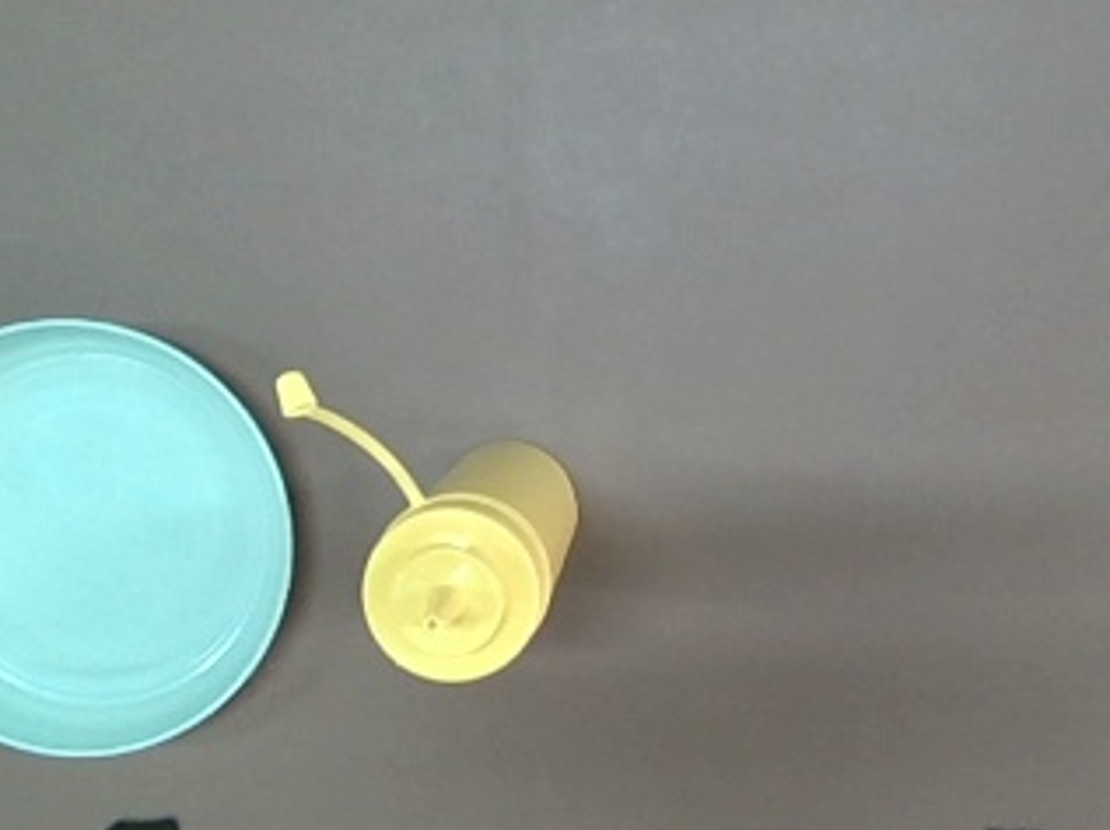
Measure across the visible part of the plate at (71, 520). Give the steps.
Actual size ~ 19.8 cm
Edge pixels: (71, 320), (71, 754)
Size in pixels = 754 - 320 = 434 px
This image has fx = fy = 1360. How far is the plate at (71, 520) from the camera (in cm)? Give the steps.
Depth = focal length * actual size / size in pixels = 1360 * 19.8 / 434 = 62.0 cm
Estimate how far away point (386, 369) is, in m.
0.620
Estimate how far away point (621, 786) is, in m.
0.636
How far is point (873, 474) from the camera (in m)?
0.623
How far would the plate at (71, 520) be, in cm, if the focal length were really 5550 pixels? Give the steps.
Depth = focal length * actual size / size in pixels = 5550 * 19.8 / 434 = 253.2 cm
